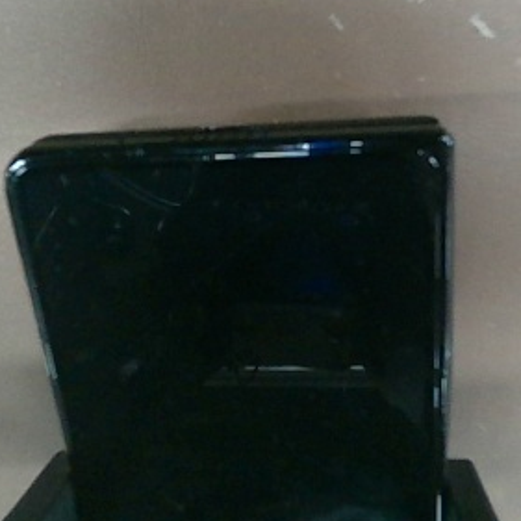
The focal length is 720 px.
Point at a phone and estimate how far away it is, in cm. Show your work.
Pixel: (241, 284)
Opposite edges: (57, 395), (446, 390)
Apparent size = √((446 − 57)² + (395 − 390)²) = 389 px
Real size ≈ 7.0 cm
Distance from the camera = focal length × real size / apparent size = 720 × 7.0 / 389 = 13.0 cm
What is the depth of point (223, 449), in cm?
13.1
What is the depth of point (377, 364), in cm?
12.4
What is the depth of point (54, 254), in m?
0.119
